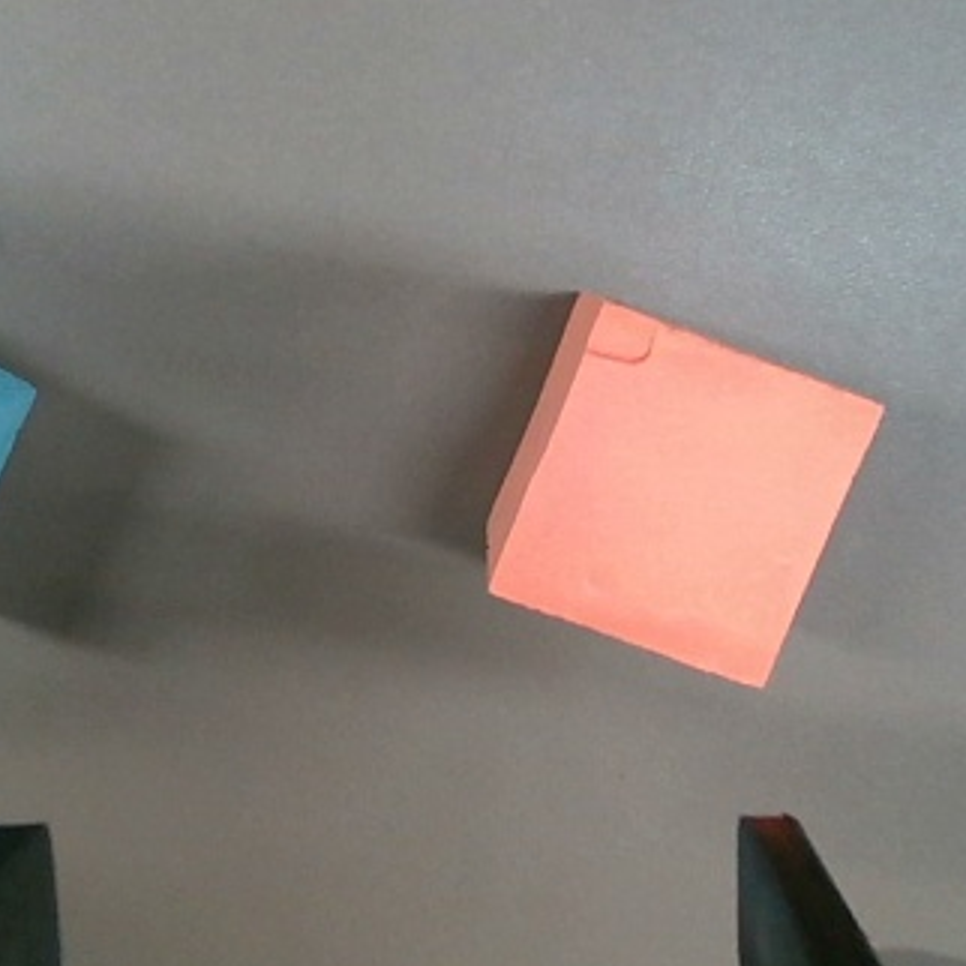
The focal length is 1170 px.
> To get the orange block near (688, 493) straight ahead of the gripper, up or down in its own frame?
up
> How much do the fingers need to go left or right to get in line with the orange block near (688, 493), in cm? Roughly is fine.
right: 5 centimetres
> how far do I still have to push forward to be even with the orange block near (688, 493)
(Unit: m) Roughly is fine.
0.07 metres
